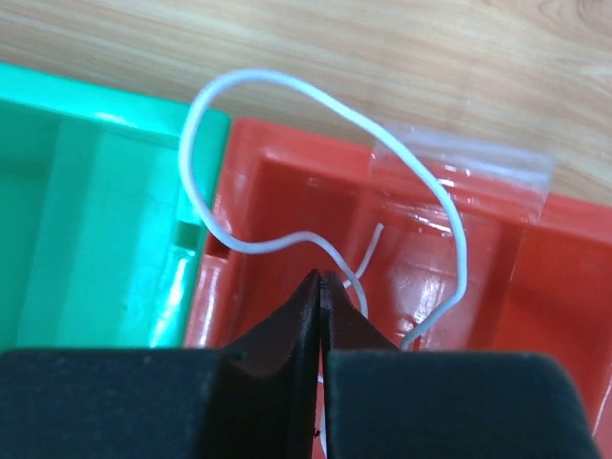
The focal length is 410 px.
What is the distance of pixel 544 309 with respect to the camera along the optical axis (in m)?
0.136

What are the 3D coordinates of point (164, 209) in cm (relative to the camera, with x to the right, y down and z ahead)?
(-6.5, -0.9, 19.8)

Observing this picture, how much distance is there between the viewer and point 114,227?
0.202 meters

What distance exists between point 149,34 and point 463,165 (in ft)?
0.544

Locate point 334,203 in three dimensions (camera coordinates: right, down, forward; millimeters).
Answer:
(13, -12, 181)

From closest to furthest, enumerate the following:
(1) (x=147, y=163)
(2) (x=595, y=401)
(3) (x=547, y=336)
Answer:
(2) (x=595, y=401) → (3) (x=547, y=336) → (1) (x=147, y=163)

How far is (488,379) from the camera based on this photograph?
0.102ft

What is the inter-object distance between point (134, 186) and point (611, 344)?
0.639 feet

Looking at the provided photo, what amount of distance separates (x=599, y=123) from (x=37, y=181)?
25.8cm

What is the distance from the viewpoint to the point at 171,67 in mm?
197

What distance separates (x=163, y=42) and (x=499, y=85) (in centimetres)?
15.5

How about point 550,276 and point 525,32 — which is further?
point 525,32

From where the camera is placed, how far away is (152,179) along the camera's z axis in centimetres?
19.8

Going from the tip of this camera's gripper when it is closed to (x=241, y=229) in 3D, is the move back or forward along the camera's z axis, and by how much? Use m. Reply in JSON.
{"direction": "back", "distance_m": 0.035}

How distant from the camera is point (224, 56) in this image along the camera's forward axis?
0.631ft

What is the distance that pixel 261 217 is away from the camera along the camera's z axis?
0.123 metres

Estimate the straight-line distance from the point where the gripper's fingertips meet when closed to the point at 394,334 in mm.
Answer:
55

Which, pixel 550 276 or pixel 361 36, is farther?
pixel 361 36

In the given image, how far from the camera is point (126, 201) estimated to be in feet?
0.658

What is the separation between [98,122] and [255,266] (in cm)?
6.1

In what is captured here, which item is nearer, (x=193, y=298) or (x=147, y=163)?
(x=193, y=298)

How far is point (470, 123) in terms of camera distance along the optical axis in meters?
0.175

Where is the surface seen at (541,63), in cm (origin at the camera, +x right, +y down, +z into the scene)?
(10.3, -7.2, 16.9)

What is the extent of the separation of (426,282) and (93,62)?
187 mm

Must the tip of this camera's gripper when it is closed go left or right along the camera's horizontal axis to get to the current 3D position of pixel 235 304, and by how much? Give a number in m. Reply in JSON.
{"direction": "left", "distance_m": 0.027}

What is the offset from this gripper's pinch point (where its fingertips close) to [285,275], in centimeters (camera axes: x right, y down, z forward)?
(-1.5, 0.2, 3.4)

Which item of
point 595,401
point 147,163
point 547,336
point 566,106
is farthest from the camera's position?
point 147,163
